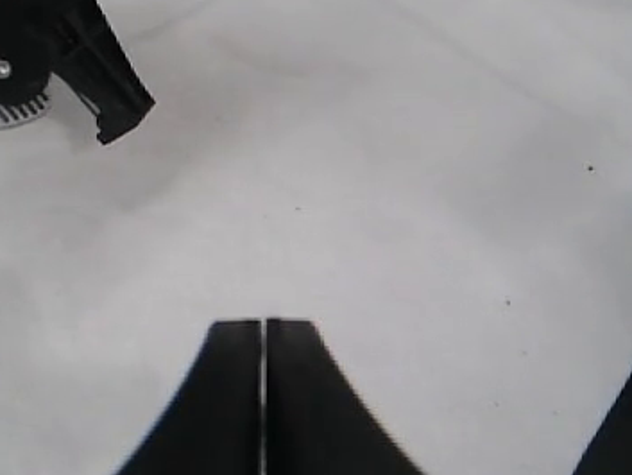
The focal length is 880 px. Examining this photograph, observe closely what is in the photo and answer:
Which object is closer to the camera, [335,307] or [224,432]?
[224,432]

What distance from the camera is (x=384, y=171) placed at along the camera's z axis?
1.381 ft

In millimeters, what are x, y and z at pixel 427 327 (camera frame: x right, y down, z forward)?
(47, 38, 390)

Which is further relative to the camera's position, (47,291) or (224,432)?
(47,291)

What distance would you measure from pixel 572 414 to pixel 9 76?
0.272 meters

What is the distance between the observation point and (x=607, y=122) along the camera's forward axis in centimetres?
47.7

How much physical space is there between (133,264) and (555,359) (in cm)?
18.8

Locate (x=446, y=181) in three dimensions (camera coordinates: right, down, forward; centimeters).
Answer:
(6.3, -2.7, 42.9)

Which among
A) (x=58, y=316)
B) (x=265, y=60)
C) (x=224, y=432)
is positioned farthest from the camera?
(x=265, y=60)

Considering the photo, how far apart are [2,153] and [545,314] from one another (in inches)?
9.79

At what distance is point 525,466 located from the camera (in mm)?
375

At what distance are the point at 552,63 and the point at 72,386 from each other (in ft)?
1.005

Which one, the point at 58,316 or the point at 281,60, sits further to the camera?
the point at 281,60

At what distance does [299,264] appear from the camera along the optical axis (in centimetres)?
38.6

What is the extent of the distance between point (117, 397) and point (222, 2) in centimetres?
20.7

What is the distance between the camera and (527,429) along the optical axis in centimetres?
38.3

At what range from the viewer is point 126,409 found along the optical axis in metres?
0.337

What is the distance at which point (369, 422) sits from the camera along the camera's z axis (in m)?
0.092

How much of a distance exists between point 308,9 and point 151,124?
11.5 centimetres

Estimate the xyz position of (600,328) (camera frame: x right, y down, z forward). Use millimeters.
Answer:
(127, 40, 416)

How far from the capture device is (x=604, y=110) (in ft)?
1.577

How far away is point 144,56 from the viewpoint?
409 mm

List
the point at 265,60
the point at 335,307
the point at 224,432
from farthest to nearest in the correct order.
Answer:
the point at 265,60 → the point at 335,307 → the point at 224,432
